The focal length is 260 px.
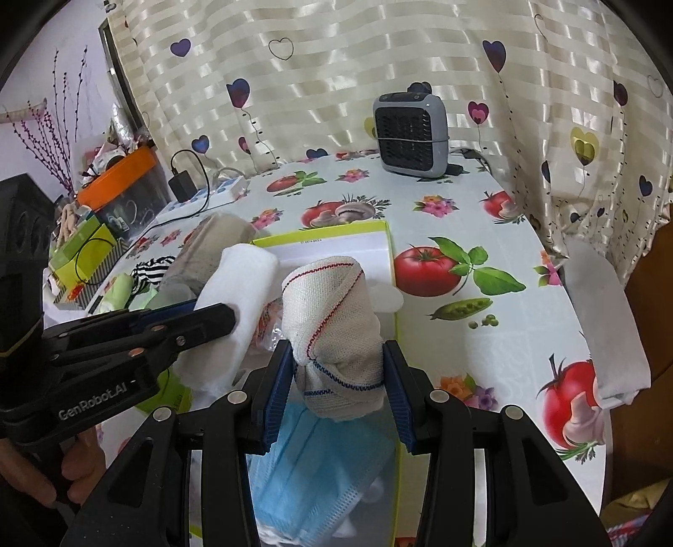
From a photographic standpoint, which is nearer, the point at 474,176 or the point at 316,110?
the point at 474,176

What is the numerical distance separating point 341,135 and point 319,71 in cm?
14.9

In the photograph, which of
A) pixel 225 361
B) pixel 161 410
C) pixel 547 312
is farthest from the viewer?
pixel 547 312

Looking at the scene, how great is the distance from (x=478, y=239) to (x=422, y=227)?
0.066 m

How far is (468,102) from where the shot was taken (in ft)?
1.192

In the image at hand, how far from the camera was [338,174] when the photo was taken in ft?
1.457

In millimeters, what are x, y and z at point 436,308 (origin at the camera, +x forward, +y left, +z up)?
(201, -84, -22)

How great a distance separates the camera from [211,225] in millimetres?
265

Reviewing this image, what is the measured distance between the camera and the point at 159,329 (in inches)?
3.96

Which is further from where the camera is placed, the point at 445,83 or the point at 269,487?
the point at 445,83

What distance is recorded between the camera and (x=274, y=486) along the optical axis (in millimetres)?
100

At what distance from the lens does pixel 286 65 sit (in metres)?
0.354

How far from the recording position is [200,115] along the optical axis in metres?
0.448

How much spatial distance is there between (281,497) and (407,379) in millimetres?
91

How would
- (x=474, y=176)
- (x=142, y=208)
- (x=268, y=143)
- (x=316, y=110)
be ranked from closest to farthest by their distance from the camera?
(x=474, y=176) → (x=316, y=110) → (x=268, y=143) → (x=142, y=208)

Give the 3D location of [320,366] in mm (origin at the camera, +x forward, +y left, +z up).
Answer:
(104, 6, -35)

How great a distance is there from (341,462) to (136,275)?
1.391 feet

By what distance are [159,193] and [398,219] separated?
2.402ft

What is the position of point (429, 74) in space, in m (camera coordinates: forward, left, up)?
(0.339, -0.174, 0.384)

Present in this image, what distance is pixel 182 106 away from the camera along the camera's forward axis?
42.2 centimetres

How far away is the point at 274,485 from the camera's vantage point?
0.101m

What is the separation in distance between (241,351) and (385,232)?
0.176 m

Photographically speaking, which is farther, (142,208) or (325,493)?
(142,208)
